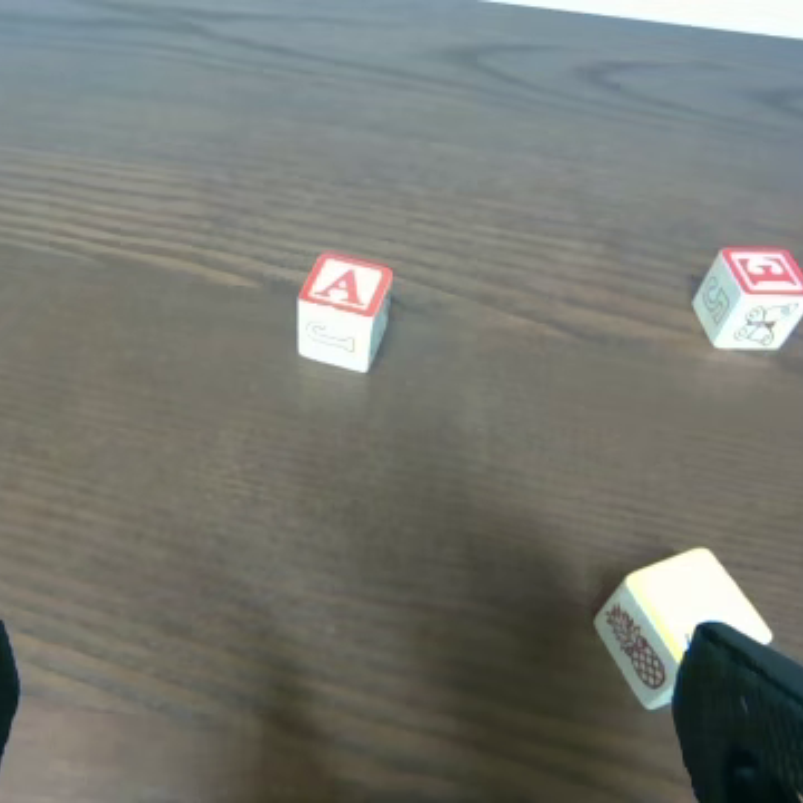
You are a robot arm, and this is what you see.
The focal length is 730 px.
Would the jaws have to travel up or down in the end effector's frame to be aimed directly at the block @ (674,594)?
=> down
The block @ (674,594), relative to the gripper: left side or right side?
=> right
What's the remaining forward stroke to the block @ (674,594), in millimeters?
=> 85
